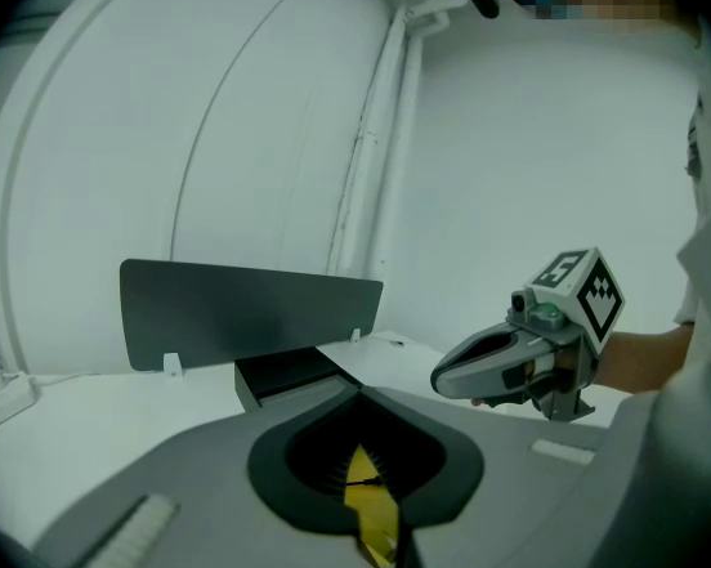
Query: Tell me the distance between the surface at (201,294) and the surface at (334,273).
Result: 449 millimeters
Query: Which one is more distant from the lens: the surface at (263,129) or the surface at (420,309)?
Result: the surface at (420,309)
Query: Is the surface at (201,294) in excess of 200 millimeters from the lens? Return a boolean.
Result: true
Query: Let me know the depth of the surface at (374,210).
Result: 878 millimeters
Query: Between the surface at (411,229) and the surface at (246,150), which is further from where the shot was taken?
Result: the surface at (411,229)
